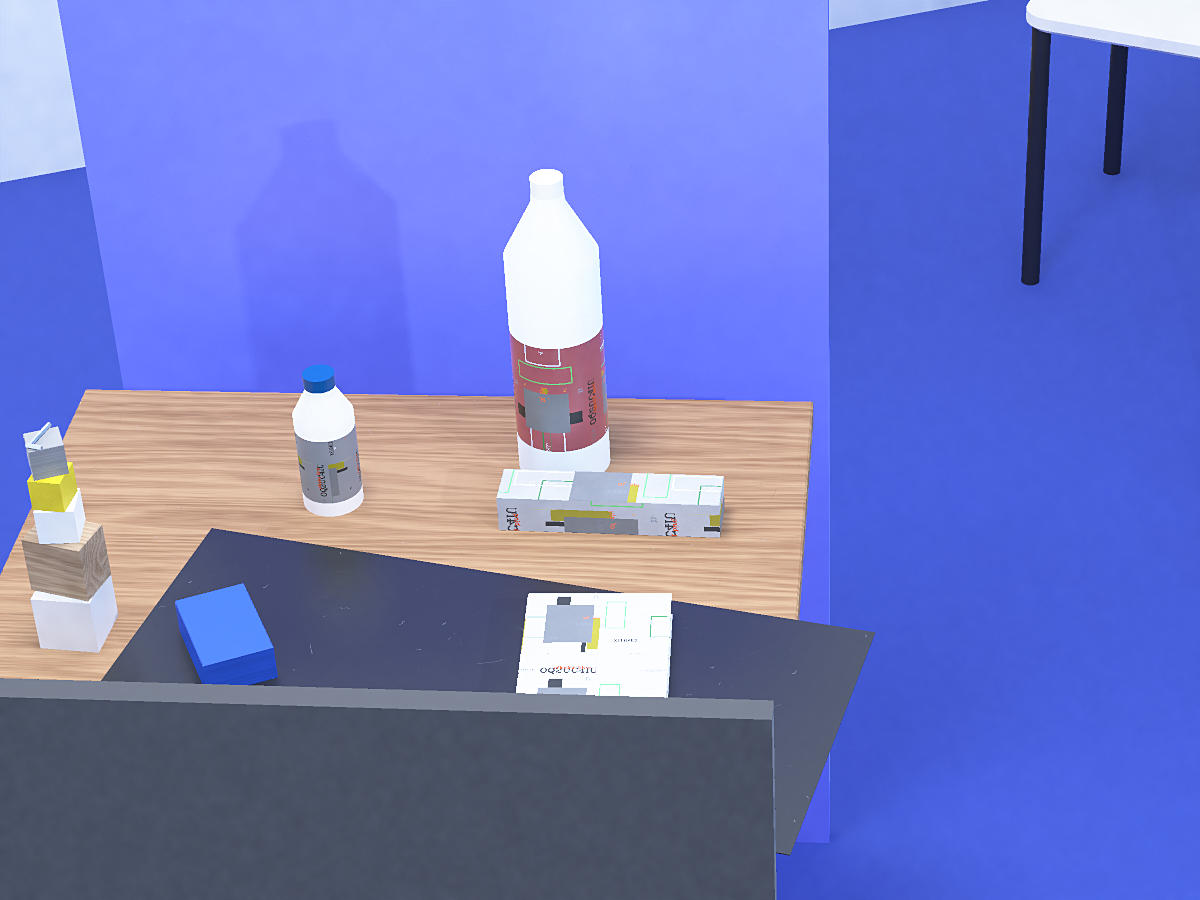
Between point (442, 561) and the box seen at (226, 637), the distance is 23 centimetres.
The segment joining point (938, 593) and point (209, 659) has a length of 148 centimetres.
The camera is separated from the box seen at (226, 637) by 243 centimetres.
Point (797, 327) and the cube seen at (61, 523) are 84 centimetres apart.
